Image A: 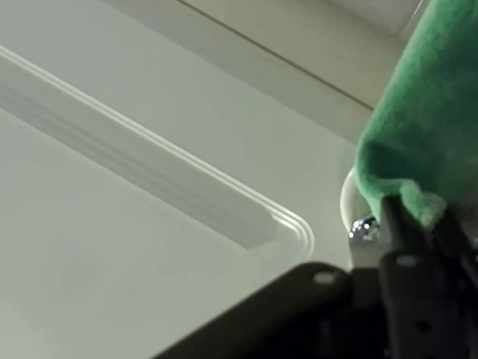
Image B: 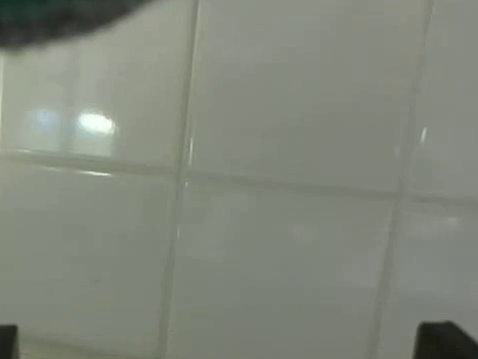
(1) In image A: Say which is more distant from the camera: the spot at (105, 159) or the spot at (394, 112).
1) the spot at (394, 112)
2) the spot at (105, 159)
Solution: 2)
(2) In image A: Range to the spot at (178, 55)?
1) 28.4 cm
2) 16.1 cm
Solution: 1)
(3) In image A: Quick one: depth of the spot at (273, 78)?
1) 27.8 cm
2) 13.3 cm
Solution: 1)
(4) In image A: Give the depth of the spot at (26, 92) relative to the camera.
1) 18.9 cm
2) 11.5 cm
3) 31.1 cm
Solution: 3)
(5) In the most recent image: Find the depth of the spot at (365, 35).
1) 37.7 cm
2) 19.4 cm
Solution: 1)
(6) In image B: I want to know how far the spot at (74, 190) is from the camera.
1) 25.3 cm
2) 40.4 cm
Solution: 2)
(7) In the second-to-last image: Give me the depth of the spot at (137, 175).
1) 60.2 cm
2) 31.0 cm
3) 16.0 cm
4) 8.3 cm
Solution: 2)
